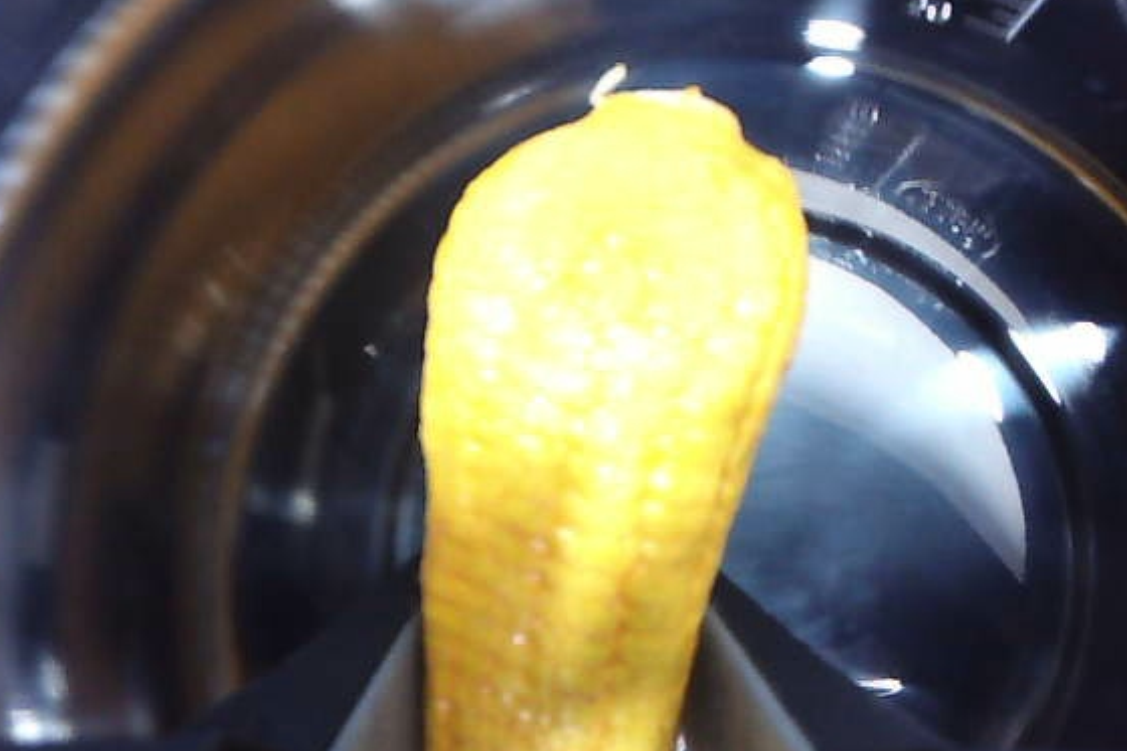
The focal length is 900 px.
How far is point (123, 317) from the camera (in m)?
0.129
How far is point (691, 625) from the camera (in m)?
0.102
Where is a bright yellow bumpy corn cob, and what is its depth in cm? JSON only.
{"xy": [602, 486], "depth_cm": 8.8}
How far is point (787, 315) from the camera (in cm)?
9.2
